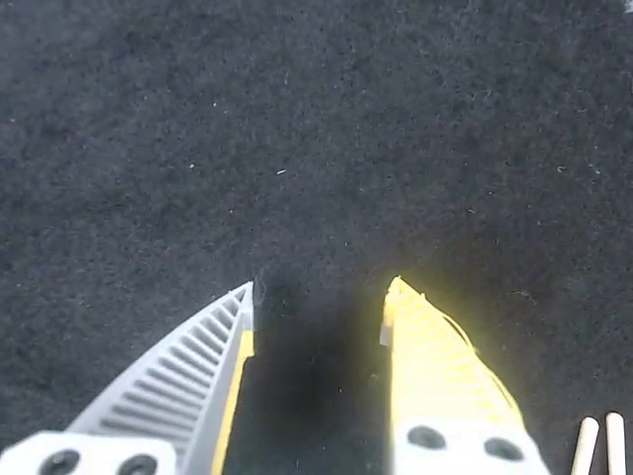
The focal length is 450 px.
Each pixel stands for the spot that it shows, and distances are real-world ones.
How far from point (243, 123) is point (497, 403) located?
0.321 ft

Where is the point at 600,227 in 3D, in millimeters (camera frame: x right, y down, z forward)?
(103, -1, 157)

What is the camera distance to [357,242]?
5.72 inches

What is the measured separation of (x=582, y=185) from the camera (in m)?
0.153

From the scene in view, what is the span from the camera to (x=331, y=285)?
0.481ft

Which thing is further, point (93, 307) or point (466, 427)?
point (93, 307)

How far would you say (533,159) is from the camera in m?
0.149

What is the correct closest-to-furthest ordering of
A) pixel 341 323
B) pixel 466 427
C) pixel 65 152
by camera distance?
pixel 466 427 < pixel 65 152 < pixel 341 323

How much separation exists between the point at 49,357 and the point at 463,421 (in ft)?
0.398

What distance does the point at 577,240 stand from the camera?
156 millimetres

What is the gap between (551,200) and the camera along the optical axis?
152 mm

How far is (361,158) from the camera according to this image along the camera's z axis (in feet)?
0.463

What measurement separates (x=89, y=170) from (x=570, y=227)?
0.512 ft

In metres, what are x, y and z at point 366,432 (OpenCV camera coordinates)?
(0.021, 0.070, 0.158)

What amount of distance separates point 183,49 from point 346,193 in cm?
6.3

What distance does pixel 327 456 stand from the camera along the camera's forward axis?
0.517 ft

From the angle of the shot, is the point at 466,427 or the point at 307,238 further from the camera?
the point at 307,238

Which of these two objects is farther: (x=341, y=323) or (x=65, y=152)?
(x=341, y=323)

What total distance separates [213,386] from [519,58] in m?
0.133

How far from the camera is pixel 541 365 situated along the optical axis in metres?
0.163

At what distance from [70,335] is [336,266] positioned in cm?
8.5

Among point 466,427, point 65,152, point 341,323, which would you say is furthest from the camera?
point 341,323

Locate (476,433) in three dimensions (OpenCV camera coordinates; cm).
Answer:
(2.9, 3.4, 7.6)
